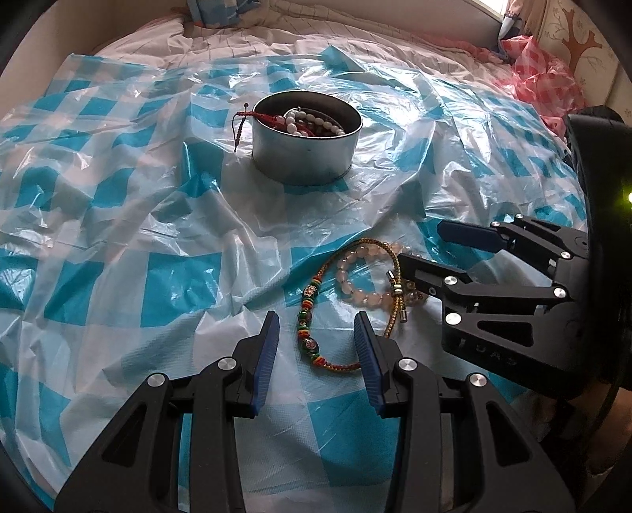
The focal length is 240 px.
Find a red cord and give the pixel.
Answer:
(262, 118)

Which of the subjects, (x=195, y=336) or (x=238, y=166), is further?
(x=238, y=166)

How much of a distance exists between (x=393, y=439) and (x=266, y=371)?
7.5 centimetres

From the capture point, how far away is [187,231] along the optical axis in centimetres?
16.4

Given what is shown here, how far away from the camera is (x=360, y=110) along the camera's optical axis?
278 millimetres

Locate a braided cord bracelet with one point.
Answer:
[316,311]

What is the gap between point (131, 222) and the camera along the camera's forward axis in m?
0.15

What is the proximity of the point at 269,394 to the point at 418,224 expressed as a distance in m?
0.16

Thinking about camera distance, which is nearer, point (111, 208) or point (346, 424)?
point (346, 424)

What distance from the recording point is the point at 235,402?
6.3cm

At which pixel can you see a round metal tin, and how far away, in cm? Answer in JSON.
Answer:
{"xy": [306, 157], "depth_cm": 17.7}

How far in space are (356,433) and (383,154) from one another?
24.2 cm

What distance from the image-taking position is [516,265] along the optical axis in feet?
0.51

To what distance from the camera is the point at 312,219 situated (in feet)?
0.59

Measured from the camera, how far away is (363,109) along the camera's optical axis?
282mm

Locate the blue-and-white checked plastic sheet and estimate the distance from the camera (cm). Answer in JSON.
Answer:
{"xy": [157, 245], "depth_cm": 15.1}

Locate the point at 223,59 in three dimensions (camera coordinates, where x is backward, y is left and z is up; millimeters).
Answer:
(-374, 198, 432)

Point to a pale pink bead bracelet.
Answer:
(355, 276)

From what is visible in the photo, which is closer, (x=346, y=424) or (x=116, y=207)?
(x=346, y=424)

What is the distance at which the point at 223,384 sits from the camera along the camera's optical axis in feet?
0.22

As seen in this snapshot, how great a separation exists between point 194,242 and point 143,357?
89mm

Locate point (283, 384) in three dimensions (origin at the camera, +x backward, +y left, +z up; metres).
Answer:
(-0.108, 0.015, -0.063)
